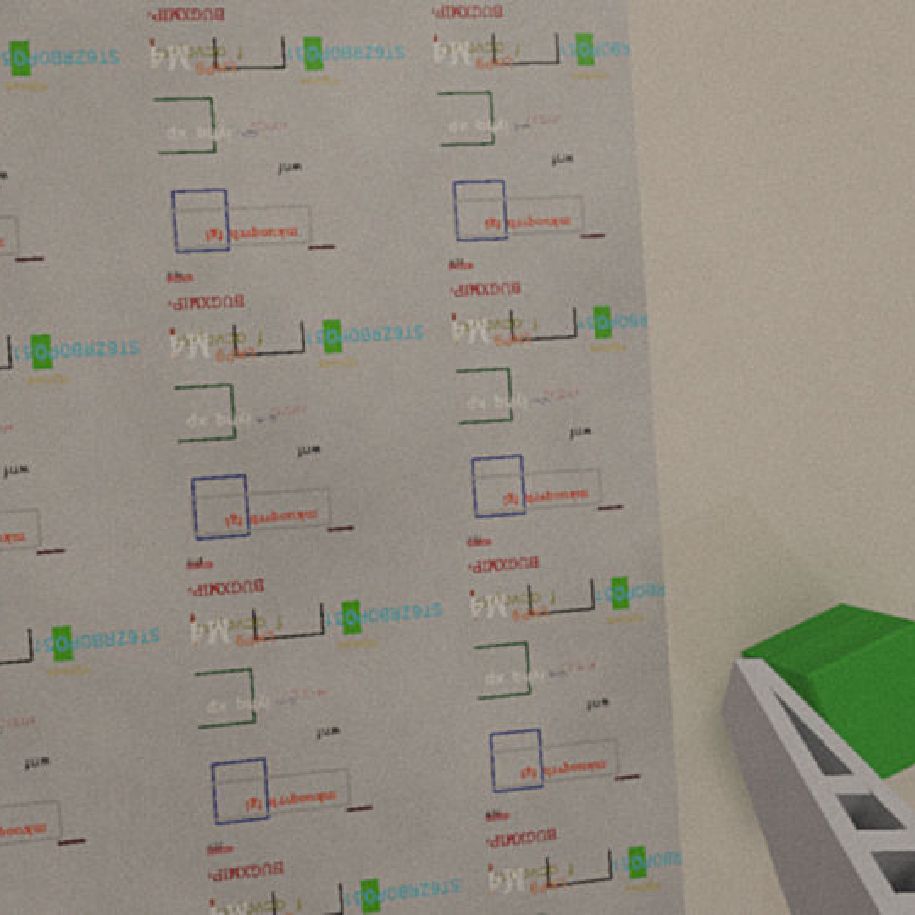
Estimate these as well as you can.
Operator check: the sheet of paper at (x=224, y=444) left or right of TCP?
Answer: left
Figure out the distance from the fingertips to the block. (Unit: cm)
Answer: 16.2 cm
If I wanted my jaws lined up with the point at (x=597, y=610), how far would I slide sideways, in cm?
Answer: 6.3 cm right
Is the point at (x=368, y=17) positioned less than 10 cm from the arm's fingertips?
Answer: nope
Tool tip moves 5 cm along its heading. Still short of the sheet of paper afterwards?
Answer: yep
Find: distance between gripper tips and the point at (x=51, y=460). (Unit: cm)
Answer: 13.8 cm
